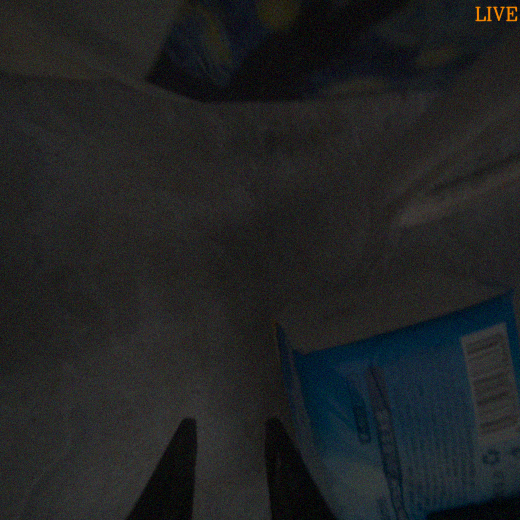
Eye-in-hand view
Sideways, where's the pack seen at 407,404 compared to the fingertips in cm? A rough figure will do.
right 7 cm

